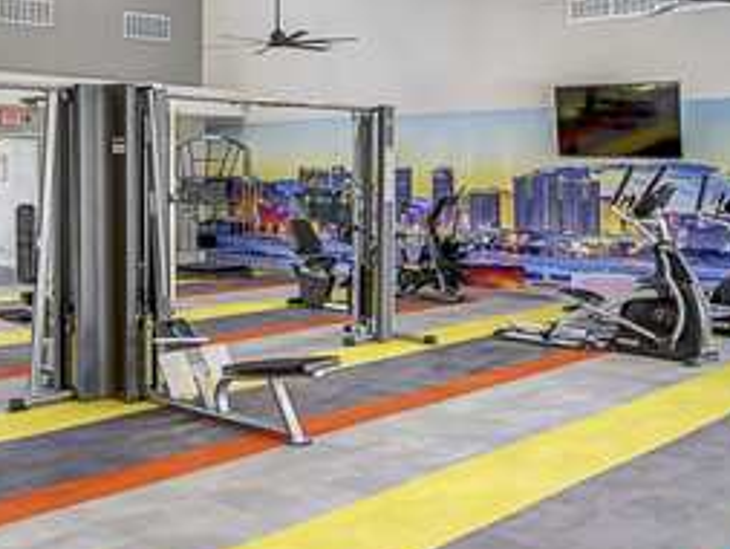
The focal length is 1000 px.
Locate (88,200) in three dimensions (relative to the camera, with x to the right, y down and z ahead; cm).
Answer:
(-186, -49, 649)

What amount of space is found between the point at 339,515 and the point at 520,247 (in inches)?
333

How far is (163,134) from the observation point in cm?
654

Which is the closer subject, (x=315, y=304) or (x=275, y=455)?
(x=275, y=455)

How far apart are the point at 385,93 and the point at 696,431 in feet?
25.7

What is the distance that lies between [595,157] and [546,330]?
318 centimetres

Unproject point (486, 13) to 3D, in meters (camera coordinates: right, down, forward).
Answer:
(1.45, -3.22, 12.44)

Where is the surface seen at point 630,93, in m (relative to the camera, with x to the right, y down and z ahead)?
(2.84, -2.01, 11.45)

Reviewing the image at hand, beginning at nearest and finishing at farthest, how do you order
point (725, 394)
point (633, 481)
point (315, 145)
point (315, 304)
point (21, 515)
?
point (21, 515) → point (633, 481) → point (725, 394) → point (315, 304) → point (315, 145)

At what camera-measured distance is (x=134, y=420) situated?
612 centimetres

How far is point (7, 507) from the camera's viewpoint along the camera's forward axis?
4469 mm

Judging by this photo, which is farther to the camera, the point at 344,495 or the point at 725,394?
the point at 725,394

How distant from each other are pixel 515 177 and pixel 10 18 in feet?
21.2

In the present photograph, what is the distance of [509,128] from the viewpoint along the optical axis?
12.5 meters

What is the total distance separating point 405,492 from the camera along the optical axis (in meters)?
4.95

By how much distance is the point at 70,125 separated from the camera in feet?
21.3

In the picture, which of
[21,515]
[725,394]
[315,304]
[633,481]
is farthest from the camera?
[315,304]

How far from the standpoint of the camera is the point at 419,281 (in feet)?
41.0

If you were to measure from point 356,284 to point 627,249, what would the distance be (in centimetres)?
422

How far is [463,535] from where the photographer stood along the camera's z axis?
14.5 feet

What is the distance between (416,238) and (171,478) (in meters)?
8.34

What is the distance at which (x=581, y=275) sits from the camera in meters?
12.2
